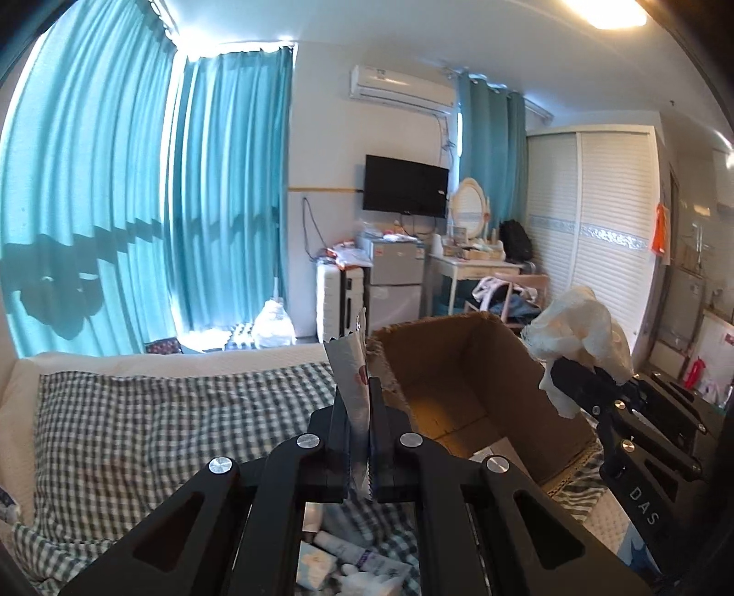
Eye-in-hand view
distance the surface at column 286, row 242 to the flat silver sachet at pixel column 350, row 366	2.09 m
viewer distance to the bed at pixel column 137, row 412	0.36 m
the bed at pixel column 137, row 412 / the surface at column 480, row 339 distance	0.61 m
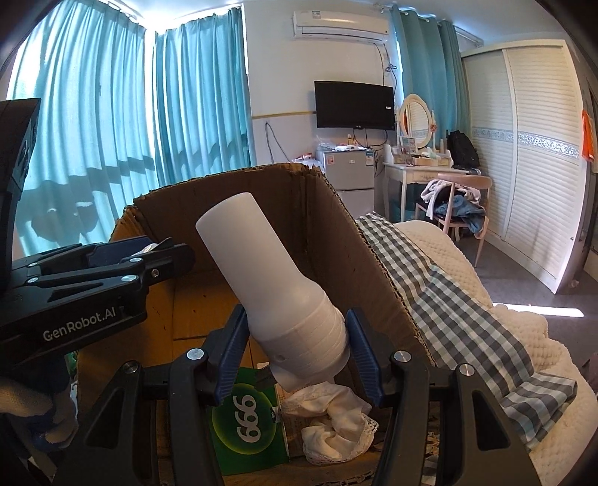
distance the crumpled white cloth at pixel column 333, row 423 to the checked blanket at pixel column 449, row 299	0.22 m
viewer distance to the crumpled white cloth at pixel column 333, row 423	0.12 m
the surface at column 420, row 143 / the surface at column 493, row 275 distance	1.35 m
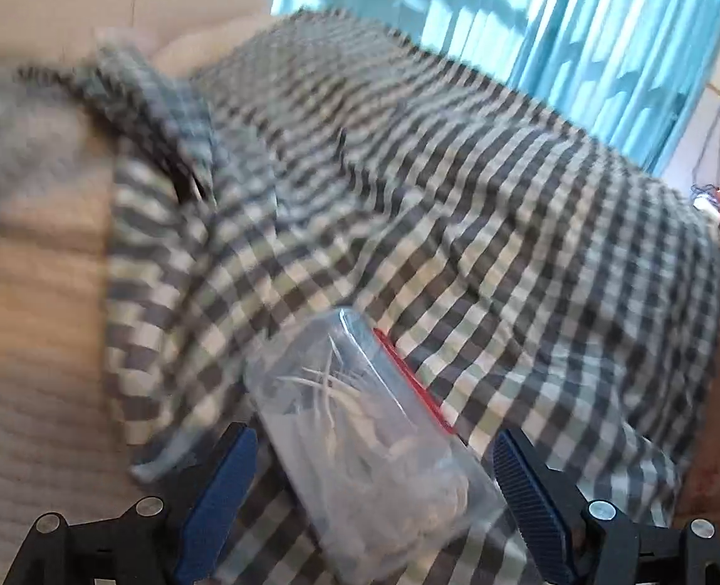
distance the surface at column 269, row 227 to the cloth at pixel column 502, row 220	0.16 m
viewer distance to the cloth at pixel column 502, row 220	0.25 m
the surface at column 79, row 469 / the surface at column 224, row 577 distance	0.06 m
